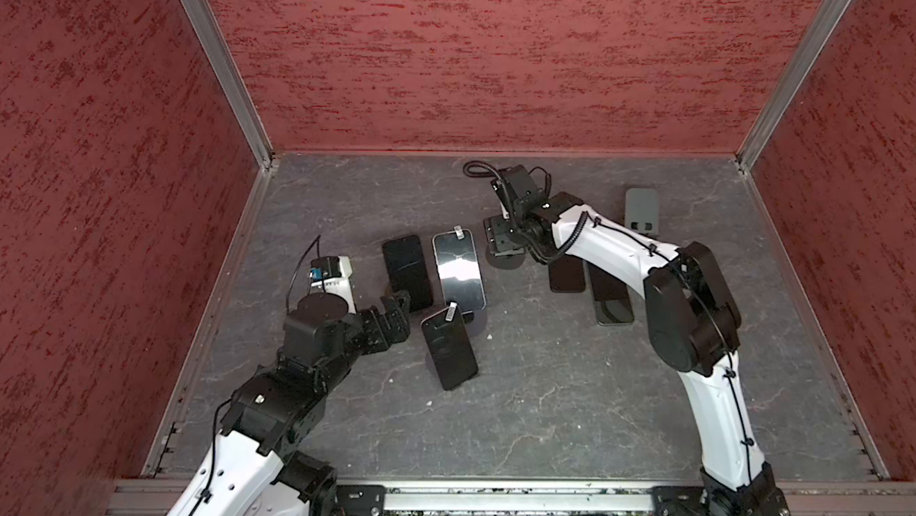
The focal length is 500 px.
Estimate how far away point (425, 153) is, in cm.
126.3
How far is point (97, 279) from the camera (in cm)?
73.2
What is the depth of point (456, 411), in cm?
85.4
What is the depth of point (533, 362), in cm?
91.0
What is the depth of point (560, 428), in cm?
83.8
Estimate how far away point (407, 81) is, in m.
1.092
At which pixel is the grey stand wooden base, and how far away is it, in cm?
(641, 203), 103.8 cm
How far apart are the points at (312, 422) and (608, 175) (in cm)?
86.3
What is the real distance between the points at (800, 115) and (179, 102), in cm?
124.6
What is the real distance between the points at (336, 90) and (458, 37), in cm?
30.8
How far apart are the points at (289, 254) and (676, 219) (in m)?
0.839
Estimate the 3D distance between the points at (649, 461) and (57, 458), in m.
0.844
